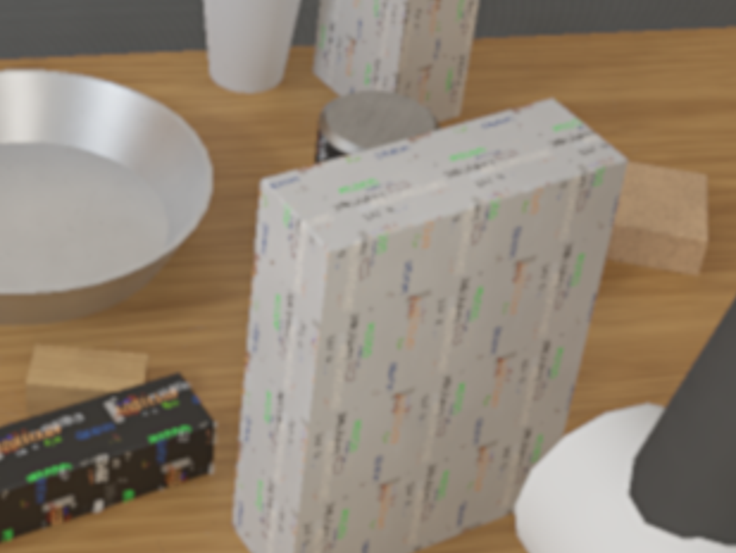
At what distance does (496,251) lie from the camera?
2.628ft

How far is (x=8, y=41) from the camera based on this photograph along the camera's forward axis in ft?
4.683

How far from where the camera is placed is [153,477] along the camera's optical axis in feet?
3.010

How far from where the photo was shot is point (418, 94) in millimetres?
1208

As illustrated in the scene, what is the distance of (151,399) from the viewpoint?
0.926 m

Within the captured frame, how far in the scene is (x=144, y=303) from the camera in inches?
41.22

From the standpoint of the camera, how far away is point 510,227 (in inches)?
31.35

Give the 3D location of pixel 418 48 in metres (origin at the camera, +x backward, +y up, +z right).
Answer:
(-1.180, 0.157, 0.034)

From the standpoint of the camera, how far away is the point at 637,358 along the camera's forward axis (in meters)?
1.058

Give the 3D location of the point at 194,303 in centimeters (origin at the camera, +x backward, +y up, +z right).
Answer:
(-105.2, -1.7, -10.7)

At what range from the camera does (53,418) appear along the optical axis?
0.906m
